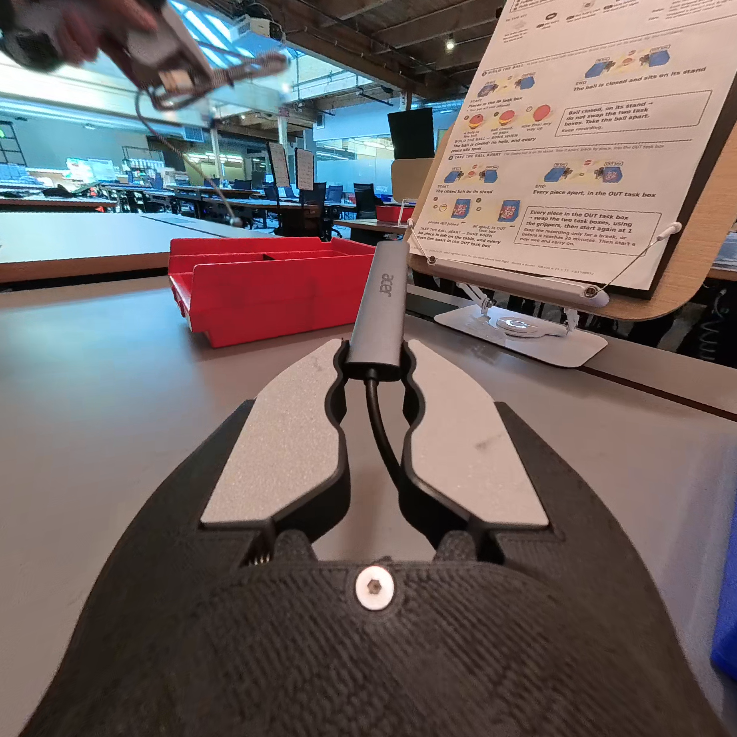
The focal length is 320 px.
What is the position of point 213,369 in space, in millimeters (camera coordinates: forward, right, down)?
(354, -167, 1)

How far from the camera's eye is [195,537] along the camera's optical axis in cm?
6.2

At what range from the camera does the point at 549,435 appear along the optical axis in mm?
279

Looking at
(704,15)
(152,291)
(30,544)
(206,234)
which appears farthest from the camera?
(206,234)

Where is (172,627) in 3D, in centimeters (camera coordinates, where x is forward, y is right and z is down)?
(4.7, -2.8, 3.7)

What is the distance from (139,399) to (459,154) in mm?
488

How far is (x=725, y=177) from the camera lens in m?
0.28

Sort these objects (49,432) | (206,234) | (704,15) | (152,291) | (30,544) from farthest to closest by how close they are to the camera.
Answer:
(206,234) > (152,291) > (704,15) > (49,432) > (30,544)

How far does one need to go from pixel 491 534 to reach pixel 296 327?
410 millimetres

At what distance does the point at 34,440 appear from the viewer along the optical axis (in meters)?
0.25

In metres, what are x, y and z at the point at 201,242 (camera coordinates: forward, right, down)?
(0.507, -0.260, -0.199)

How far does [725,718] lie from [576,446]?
162 millimetres

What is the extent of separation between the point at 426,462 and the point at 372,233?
8.089 feet

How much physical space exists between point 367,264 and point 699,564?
0.42 meters

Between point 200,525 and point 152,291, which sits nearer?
point 200,525

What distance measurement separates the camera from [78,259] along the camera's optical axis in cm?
60.9

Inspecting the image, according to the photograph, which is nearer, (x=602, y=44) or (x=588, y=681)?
(x=588, y=681)

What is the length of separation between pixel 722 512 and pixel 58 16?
634 mm

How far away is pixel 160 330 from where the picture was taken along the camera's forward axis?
0.44 metres

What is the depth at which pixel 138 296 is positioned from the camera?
1.847 feet

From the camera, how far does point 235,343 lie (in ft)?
1.33

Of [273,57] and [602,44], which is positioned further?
[602,44]

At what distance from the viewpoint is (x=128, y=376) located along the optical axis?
33.3 cm
